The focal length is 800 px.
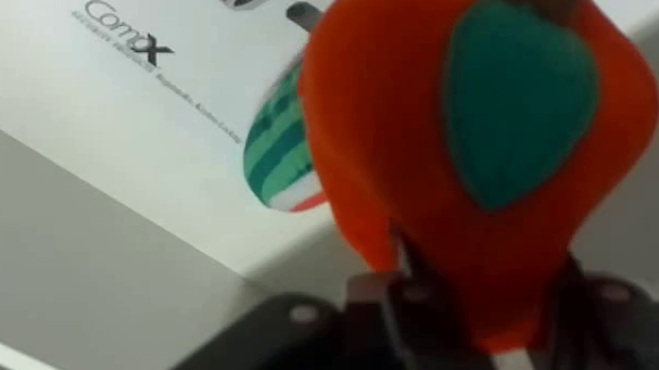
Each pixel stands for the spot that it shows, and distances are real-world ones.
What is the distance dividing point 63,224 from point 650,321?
28.4 centimetres

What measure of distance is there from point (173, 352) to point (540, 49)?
0.887ft

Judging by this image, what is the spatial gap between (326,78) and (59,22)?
19.0cm

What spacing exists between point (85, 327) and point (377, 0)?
0.238 m

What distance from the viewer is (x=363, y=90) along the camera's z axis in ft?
0.479

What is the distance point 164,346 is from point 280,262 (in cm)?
7.9

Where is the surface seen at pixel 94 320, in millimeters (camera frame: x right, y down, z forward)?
(-101, 58, 342)

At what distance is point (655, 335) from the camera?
11.8 centimetres

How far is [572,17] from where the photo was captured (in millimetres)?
148

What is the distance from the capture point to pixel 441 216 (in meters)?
0.140

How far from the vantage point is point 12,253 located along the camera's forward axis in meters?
0.327

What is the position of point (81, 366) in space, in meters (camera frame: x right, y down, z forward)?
(-0.101, 0.074, 0.327)

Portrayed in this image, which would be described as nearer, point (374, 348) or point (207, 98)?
point (374, 348)

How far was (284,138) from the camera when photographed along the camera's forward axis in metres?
0.309

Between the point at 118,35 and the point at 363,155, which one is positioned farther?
the point at 118,35

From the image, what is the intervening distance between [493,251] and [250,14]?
0.188 meters

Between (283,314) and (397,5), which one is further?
(397,5)

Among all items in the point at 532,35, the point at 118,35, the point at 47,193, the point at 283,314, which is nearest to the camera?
the point at 283,314

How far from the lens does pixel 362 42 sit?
0.485ft

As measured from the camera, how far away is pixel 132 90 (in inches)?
13.01

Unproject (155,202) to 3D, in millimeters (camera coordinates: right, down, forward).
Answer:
(-84, 8, 383)

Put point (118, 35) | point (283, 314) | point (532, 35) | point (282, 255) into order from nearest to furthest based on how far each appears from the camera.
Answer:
point (283, 314), point (532, 35), point (118, 35), point (282, 255)

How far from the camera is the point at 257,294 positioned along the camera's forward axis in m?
0.428
